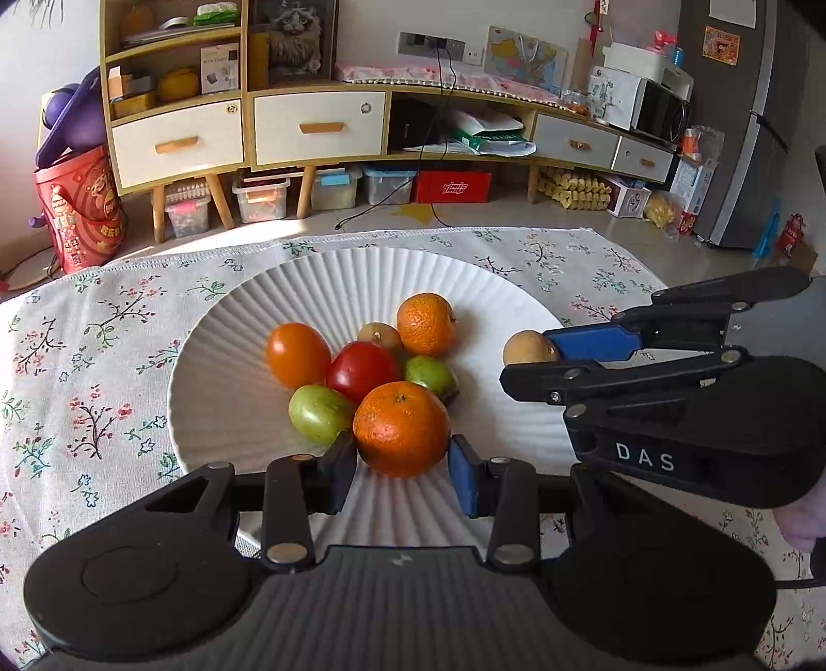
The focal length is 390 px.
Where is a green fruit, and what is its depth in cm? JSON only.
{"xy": [322, 413], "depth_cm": 16.6}
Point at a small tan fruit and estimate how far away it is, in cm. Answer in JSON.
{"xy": [529, 346], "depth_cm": 17.3}
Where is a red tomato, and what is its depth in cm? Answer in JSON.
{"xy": [362, 366], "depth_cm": 18.7}
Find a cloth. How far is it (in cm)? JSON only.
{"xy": [90, 350], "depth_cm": 21.4}
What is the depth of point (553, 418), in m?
0.17
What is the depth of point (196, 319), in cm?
25.0
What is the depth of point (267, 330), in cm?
21.5
